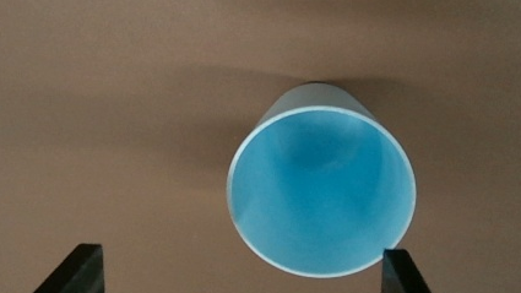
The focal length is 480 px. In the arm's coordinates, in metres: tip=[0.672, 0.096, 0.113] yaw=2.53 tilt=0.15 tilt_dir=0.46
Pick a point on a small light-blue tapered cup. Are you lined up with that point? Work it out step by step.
Small light-blue tapered cup: at (321, 191)
Where the gripper would land: (263, 182)
Error right in the picture ≈ 0.030 m
Error up in the picture ≈ -0.015 m
Picture right, in the arm's axes = (cos(yaw), sin(yaw)) = (cos(2.53), sin(2.53)) = (-0.819, 0.574)
Picture up, in the arm's axes = (-sin(yaw), cos(yaw)) = (-0.574, -0.819)
Move = error right × picture right + error up × picture up = 0.030 × (-0.819, 0.574) + (-0.015) × (-0.574, -0.819) = (-0.016, 0.030) m
Goal = tip + move = (0.672, 0.096) + (-0.016, 0.030) = (0.656, 0.126) m
Distance to move = √((-0.016)² + 0.030²) = 0.034 m
Lined up (within 0.02 m)? 0.034 ≥ 0.02, so no
